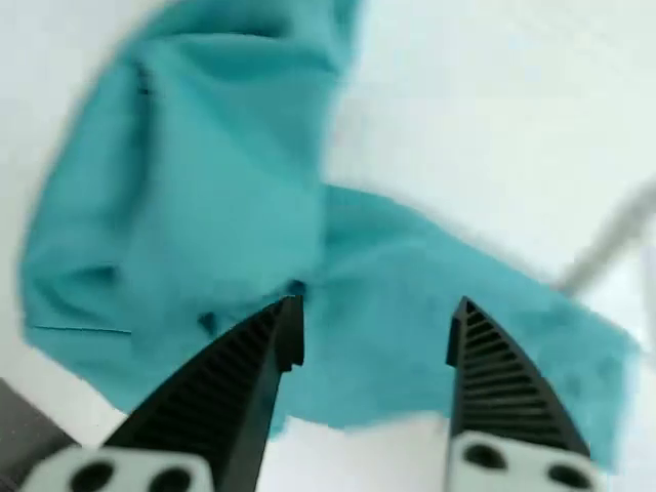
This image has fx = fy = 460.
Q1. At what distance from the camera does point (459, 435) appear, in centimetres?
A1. about 8.3 centimetres

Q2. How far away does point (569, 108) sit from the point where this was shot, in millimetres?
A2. about 190 millimetres

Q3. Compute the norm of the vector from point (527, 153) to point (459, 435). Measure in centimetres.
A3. about 14.5 centimetres

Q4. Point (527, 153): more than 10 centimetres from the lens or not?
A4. yes

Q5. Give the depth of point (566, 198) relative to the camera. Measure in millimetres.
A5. about 192 millimetres

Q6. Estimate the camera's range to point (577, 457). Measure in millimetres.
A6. about 76 millimetres

